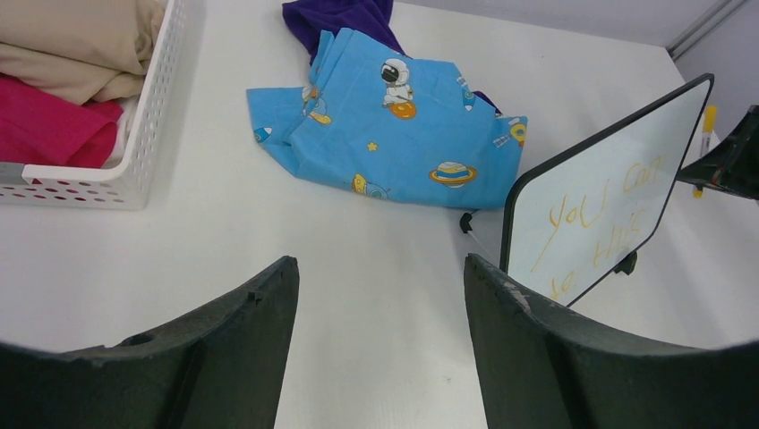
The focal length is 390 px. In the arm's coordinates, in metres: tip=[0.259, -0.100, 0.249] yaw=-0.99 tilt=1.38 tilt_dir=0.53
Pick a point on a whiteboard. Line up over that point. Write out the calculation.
Whiteboard: pixel (586, 201)
Where the gripper would land: (318, 354)
Offset right in the picture: about 0.204 m
Offset up in the picture: about 0.110 m
Picture right, in the arm's axes = (cos(yaw), sin(yaw)) = (cos(-0.99), sin(-0.99)) = (0.549, -0.836)
Picture up, in the arm's axes = (-sin(yaw), cos(yaw)) = (0.836, 0.549)
Move = offset right * picture right + offset up * picture up = 0.204 * (0.549, -0.836) + 0.110 * (0.836, 0.549) = (0.204, -0.110) m
New position = tip + move = (0.259, -0.100) + (0.204, -0.110) = (0.463, -0.210) m
Distance to move = sqrt(0.204^2 + (-0.110)^2) = 0.232 m
Already lined up (within 0.02 m)? 0.232 >= 0.02, so no
